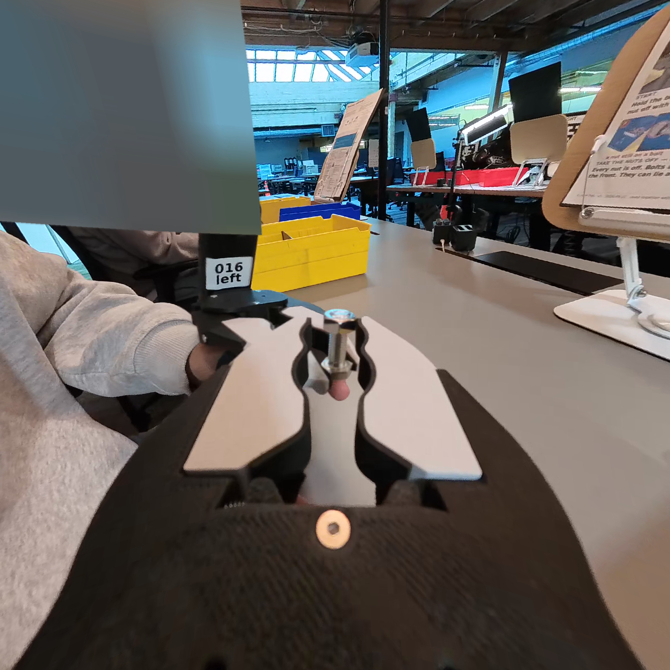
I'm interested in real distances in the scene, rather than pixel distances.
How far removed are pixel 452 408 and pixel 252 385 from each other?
0.060 m

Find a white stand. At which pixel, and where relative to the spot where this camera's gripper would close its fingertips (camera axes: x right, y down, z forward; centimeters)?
(616, 319), offset (38.0, -1.4, 23.4)

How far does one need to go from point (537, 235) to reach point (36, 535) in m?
2.557

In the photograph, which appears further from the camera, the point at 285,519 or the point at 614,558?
the point at 614,558

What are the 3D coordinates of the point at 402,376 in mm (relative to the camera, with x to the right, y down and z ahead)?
(22, 14, 93)

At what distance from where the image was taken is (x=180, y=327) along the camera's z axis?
0.294 metres

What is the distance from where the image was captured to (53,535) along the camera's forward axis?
188mm

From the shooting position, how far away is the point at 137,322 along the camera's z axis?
29.7 cm

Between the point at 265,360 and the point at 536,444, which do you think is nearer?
the point at 265,360

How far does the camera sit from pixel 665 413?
9.76 inches

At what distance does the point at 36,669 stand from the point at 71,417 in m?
0.315

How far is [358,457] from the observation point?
7.9 centimetres

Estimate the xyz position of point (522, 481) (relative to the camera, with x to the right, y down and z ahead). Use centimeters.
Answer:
(4.2, 3.3, 6.3)

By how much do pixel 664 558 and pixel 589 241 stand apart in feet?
8.803

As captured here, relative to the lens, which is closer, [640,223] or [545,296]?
[640,223]

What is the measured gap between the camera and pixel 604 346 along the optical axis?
1.106 feet

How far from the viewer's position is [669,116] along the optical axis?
28.0 centimetres

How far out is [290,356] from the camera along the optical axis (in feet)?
0.330
